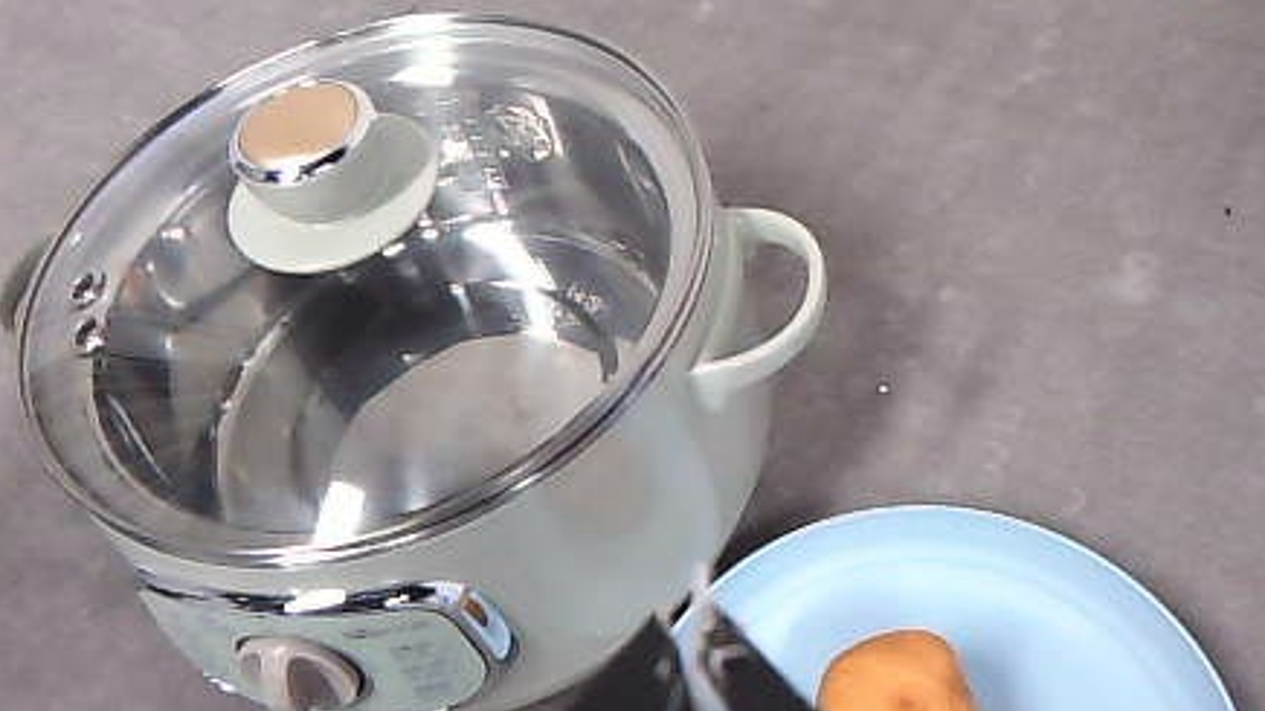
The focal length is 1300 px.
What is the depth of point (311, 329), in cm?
52.9
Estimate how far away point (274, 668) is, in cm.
39.9
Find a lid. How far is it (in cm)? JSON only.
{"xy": [367, 204], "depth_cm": 41.3}
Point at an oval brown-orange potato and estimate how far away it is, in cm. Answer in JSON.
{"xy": [895, 697], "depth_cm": 40.1}
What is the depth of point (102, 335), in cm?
45.9
